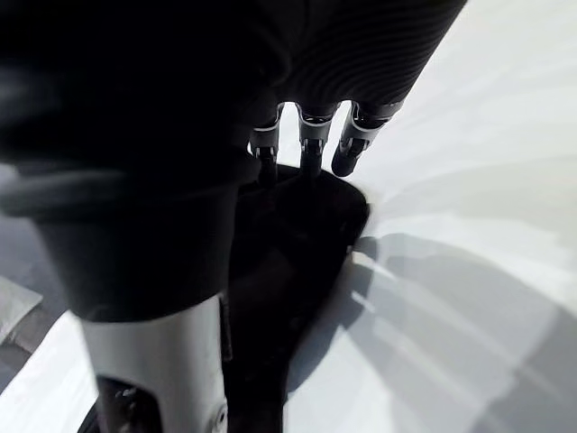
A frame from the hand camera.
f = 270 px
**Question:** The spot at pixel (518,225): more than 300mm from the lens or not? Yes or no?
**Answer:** no

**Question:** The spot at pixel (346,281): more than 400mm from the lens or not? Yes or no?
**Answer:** no

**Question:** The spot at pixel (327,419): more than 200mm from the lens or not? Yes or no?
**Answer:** no

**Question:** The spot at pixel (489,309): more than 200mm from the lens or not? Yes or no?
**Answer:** no

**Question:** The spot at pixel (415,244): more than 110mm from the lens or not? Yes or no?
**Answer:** yes

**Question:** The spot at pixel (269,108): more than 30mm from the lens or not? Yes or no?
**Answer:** yes

